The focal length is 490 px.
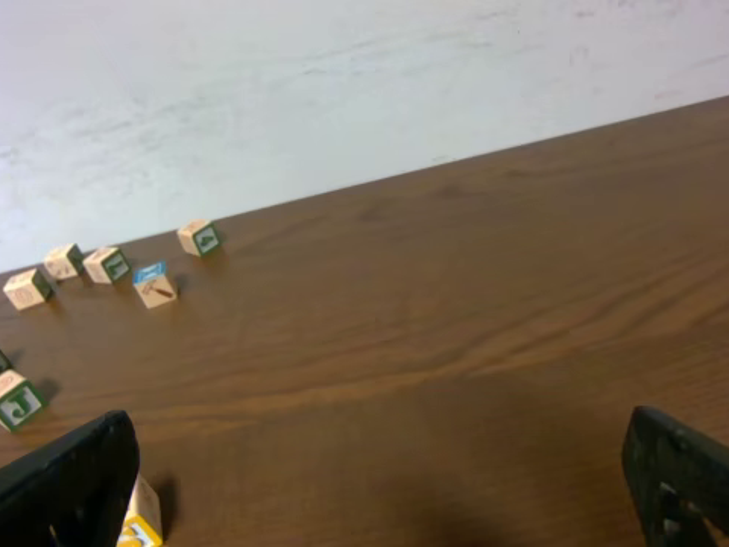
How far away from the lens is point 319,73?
0.533 m

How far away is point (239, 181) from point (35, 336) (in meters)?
0.267

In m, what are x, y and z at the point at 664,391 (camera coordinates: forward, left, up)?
(0.271, -0.168, -0.066)

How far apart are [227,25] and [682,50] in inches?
19.75

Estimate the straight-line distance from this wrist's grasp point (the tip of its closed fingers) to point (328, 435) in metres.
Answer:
0.217

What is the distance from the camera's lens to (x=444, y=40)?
523 millimetres

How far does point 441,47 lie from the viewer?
526 millimetres

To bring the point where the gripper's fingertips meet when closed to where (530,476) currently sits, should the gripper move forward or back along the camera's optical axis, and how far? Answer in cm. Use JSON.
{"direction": "forward", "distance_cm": 15.5}

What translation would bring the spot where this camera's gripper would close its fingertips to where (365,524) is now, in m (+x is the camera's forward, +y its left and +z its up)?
(0.154, 0.001, -0.093)

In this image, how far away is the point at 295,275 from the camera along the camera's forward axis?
18.39 inches

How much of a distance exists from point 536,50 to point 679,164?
0.193 meters

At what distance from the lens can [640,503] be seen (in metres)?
0.090

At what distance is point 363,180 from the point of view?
0.605 meters

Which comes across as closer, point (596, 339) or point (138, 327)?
point (596, 339)

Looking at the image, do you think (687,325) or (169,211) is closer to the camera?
(687,325)

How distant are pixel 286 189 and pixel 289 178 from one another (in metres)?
0.015

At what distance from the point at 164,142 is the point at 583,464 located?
52.3 centimetres

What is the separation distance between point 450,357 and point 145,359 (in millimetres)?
253

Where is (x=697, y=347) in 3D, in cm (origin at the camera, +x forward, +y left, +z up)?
(29.0, -20.0, -4.4)

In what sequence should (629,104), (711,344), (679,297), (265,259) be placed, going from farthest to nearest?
(629,104)
(265,259)
(679,297)
(711,344)

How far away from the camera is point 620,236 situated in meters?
0.399

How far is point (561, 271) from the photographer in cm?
38.1

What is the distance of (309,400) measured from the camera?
1.080 feet

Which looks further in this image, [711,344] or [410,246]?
[410,246]

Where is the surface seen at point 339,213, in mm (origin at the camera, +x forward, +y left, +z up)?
(557, 28, 68)

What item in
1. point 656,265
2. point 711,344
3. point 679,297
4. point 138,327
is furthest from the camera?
point 138,327

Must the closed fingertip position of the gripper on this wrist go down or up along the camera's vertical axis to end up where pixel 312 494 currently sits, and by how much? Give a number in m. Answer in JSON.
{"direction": "down", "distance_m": 0.087}
